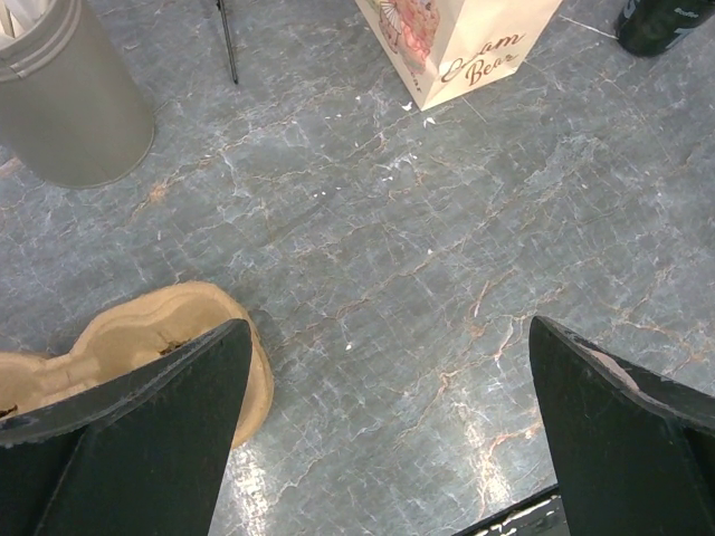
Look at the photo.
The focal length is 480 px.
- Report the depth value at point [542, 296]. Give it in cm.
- Roughly 41.2 cm from the viewpoint.
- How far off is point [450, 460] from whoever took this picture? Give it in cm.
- Roughly 37.0 cm from the viewpoint.
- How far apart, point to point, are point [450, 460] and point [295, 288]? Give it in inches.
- Around 7.2 in, point to point.
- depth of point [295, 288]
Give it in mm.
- 395 mm from the camera.
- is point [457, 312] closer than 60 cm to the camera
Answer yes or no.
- Yes.
